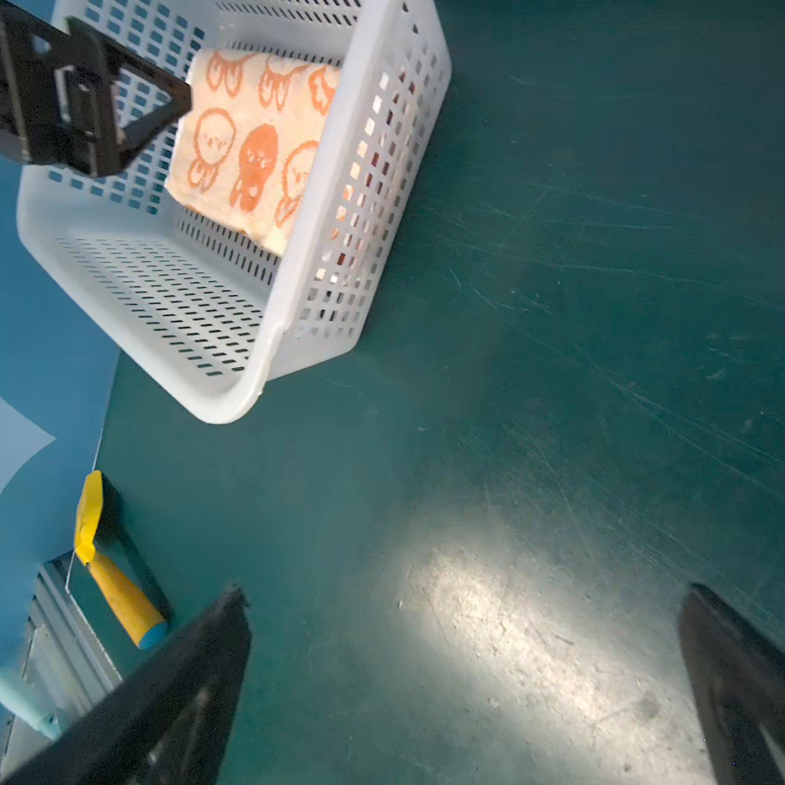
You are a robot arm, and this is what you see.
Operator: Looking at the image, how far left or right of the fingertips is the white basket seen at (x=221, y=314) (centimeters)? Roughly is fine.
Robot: 16 cm left
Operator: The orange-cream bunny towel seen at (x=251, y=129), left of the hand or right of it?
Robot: Left
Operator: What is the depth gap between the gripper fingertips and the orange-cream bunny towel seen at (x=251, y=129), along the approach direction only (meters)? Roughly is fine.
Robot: Around 0.32 m
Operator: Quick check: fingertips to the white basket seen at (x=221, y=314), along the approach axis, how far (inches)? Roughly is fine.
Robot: Around 9 in
